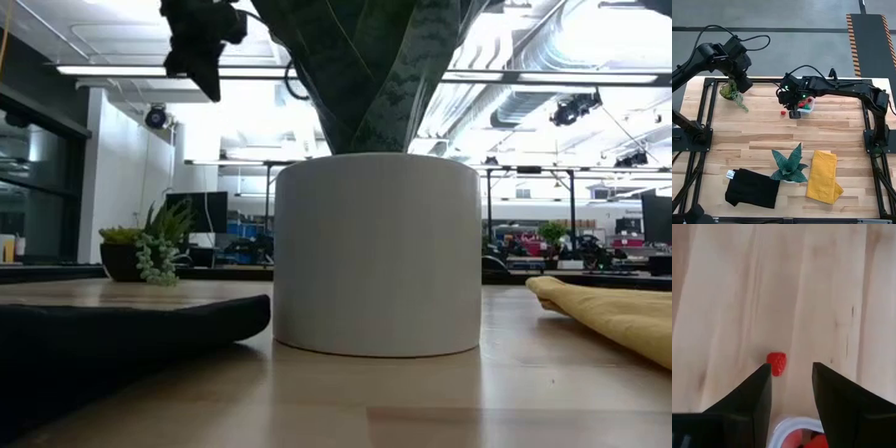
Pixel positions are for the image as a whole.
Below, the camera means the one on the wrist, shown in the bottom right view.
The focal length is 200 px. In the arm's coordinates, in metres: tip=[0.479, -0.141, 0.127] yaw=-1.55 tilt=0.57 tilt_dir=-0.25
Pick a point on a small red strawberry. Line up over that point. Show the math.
Small red strawberry: pixel (776, 363)
Where the gripper would land: (765, 372)
Offset right in the image ≈ 0.010 m
Offset up in the image ≈ 0.010 m
Image right, in the arm's axes = (cos(yaw), sin(yaw)) = (cos(-1.55), sin(-1.55)) = (0.021, -1.000)
Image up, in the arm's axes = (-sin(yaw), cos(yaw)) = (1.000, 0.021)
Move = offset right * image right + offset up * image up = 0.010 * (0.021, -1.000) + 0.010 * (1.000, 0.021) = (0.010, -0.010) m
New position = tip + move = (0.479, -0.141) + (0.010, -0.010) = (0.489, -0.151) m
Distance to move = sqrt(0.010^2 + (-0.010)^2) = 0.014 m
Lined up already (within 0.02 m)? 0.014 < 0.02, so yes
